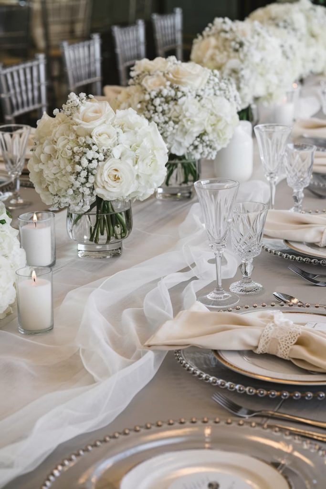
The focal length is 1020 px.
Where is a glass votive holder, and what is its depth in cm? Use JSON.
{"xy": [35, 300], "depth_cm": 158.0}
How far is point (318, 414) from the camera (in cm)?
140.6
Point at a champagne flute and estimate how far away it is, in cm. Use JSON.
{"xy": [272, 151], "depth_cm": 214.8}
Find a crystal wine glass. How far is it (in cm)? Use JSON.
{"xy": [217, 230], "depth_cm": 169.5}
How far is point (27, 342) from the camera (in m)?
1.588
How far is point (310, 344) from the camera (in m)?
1.467
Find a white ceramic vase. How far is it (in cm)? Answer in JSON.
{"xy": [236, 155], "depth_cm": 232.1}
